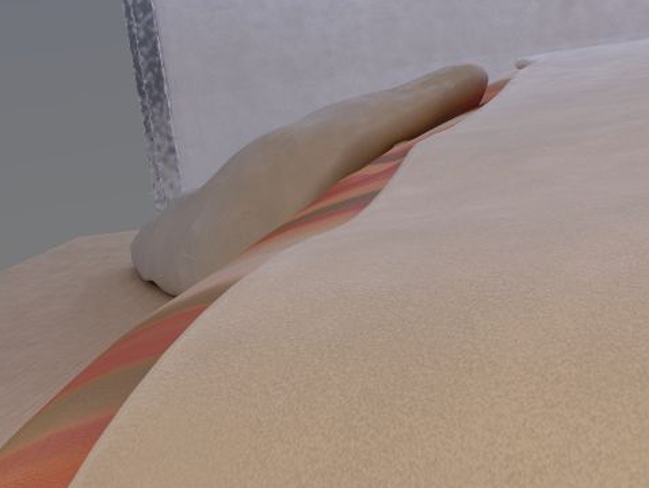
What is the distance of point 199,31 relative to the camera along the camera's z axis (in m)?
3.47

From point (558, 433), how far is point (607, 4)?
3.00 meters

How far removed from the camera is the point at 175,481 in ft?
1.17

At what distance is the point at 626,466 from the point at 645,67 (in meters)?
1.03

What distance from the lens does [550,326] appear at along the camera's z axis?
369 mm

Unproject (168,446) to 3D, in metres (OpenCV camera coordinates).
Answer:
(-0.05, 0.06, 0.37)

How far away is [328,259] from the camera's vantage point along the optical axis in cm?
47

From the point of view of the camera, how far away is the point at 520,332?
1.21 feet

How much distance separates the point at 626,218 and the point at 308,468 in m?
0.18

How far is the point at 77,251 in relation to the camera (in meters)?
2.02

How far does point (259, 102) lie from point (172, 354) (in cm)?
310

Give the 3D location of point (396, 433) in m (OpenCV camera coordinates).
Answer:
(0.02, 0.05, 0.35)

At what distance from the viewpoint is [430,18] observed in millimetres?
3295

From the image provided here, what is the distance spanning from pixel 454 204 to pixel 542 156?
115 mm

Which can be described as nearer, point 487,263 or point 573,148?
point 487,263

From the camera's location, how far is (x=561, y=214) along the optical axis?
0.48m

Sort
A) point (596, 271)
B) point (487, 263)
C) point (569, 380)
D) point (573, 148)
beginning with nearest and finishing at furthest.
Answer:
1. point (569, 380)
2. point (596, 271)
3. point (487, 263)
4. point (573, 148)

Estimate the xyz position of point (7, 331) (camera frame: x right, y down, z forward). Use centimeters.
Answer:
(-38, 10, 146)

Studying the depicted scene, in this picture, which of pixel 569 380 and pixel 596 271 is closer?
pixel 569 380

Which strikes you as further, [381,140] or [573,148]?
[381,140]

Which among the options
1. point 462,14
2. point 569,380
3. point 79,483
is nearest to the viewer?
point 569,380

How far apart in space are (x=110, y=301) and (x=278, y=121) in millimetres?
1976

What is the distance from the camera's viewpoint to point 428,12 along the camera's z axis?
3.29m
